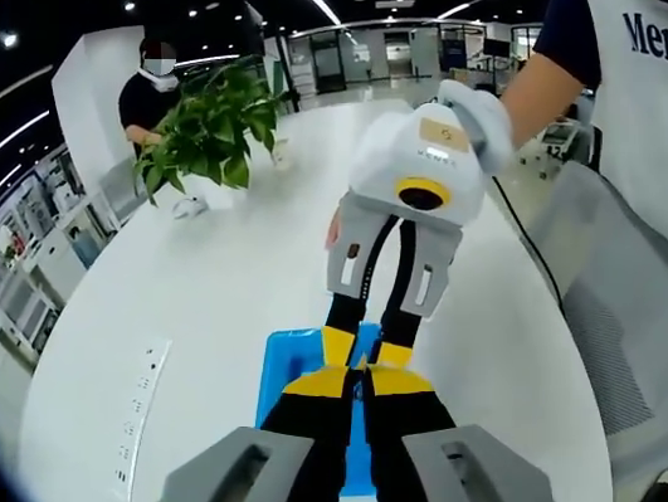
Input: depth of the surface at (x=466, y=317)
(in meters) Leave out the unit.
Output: 0.292
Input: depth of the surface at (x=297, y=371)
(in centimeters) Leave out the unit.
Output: 28.5
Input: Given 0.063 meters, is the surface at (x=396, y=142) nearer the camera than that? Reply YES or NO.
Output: NO.
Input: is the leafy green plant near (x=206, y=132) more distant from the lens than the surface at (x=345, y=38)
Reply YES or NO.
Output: NO.
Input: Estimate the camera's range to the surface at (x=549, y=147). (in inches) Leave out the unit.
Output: 66.4
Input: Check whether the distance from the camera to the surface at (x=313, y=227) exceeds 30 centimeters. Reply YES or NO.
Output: YES.
